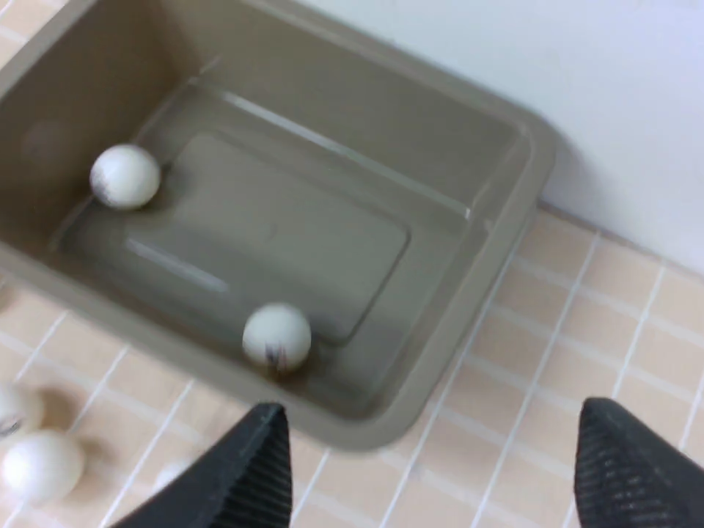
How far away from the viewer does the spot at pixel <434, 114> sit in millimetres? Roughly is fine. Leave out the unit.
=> 408
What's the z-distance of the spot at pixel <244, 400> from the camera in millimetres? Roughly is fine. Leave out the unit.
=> 321
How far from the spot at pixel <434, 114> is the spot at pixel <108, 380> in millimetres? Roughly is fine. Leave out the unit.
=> 257
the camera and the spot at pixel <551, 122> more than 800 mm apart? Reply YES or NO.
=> NO
